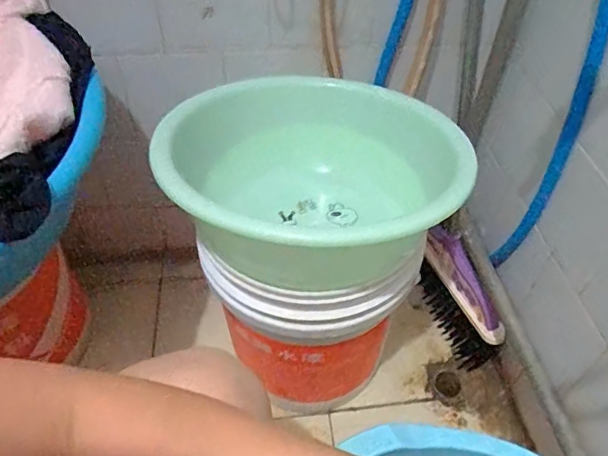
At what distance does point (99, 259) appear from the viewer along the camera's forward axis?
3.153ft

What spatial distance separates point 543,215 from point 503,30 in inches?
10.53

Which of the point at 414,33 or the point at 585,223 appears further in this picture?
the point at 414,33

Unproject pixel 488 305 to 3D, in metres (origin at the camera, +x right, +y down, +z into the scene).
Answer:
(0.311, 0.131, 0.837)

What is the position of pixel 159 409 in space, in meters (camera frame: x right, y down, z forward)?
(-0.074, 0.092, 0.259)

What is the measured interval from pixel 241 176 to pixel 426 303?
0.469 m

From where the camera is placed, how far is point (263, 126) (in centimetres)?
69.6

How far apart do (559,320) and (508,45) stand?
1.298 feet

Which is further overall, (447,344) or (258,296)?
(447,344)

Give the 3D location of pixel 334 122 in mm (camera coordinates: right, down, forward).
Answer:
(43, -151, 718)

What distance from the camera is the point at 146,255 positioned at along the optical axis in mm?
967

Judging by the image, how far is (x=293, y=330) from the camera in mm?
606

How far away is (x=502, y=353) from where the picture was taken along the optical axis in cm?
87.9

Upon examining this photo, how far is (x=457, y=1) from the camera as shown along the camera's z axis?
70.3 cm

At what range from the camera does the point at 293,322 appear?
0.592m

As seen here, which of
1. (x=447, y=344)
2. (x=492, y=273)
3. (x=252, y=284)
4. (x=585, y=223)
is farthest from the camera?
(x=447, y=344)

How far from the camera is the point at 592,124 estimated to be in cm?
57.8

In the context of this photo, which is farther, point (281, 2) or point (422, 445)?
point (281, 2)

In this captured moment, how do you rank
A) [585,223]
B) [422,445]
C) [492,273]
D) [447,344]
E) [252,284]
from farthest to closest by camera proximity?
1. [447,344]
2. [492,273]
3. [585,223]
4. [252,284]
5. [422,445]

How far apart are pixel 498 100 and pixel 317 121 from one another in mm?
291

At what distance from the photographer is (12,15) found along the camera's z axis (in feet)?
1.855

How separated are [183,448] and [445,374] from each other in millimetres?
735

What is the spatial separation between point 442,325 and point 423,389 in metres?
0.133
